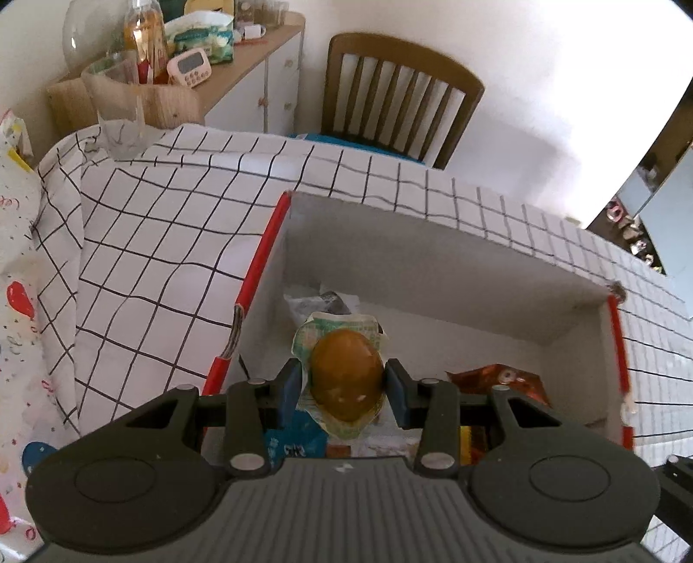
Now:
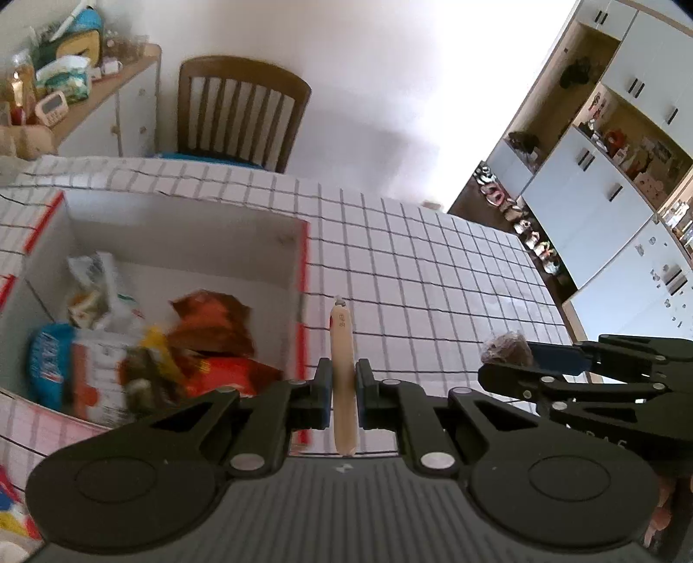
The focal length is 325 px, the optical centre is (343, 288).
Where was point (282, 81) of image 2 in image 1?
[450, 71]
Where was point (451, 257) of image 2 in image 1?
[645, 309]
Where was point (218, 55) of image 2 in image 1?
[374, 33]
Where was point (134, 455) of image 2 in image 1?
on the gripper
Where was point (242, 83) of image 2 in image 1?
[402, 67]
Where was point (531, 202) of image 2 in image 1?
[648, 223]
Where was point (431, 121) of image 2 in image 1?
[587, 136]
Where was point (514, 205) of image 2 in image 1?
[632, 223]
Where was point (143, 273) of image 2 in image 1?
[387, 318]
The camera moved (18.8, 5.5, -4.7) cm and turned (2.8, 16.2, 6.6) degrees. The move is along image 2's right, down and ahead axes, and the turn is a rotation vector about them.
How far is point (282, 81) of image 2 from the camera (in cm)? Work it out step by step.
Match in image 1: (450, 71)
Lens distortion: too large to triangulate
Depth ≈ 78.6 cm
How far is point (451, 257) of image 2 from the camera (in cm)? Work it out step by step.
Match in image 1: (645, 309)
Lens distortion: too large to triangulate
Depth ≈ 50.8 cm
